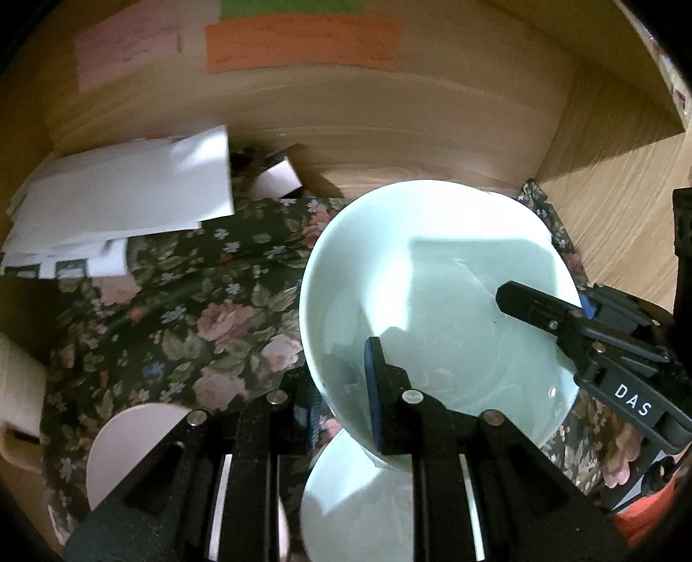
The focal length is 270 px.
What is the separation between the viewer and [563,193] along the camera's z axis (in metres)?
0.322

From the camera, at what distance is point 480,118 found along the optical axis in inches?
11.46

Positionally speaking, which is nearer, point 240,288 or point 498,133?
point 240,288

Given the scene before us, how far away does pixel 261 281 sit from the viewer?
0.903 ft

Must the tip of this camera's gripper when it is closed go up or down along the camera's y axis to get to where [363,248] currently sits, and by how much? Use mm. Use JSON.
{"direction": "up", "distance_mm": 50}

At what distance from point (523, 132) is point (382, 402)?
45.2 cm

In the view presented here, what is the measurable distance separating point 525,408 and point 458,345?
0.185 feet

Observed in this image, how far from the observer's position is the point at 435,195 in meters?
0.138

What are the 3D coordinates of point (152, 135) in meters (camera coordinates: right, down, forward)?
(-0.233, -0.171, 0.220)

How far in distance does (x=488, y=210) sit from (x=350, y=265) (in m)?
0.087

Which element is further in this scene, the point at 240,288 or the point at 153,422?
the point at 240,288

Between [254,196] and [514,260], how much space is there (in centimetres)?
22.0

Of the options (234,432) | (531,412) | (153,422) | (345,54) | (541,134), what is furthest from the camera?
(541,134)

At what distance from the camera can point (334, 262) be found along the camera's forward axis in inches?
4.79

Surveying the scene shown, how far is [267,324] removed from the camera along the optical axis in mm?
245

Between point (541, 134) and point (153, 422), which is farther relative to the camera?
point (541, 134)

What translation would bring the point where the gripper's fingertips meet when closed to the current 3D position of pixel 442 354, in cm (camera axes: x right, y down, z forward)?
(5.4, 0.8, 0.6)

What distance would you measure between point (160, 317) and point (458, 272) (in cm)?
28.0

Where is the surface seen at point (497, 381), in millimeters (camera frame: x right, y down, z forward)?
(87, 59, 126)

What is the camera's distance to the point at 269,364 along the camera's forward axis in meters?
0.222

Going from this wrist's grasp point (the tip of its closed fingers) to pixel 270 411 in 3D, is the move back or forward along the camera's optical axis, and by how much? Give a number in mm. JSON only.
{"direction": "back", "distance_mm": 60}

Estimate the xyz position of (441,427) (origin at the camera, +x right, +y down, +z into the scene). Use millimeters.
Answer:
(26, 41, 62)

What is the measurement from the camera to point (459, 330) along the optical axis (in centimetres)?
14.2

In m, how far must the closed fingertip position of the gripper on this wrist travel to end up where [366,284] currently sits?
0.036

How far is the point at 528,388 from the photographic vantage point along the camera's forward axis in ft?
0.371

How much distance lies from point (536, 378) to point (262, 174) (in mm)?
281

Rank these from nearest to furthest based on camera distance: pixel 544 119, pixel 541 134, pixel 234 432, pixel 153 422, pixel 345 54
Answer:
pixel 234 432 < pixel 153 422 < pixel 345 54 < pixel 544 119 < pixel 541 134
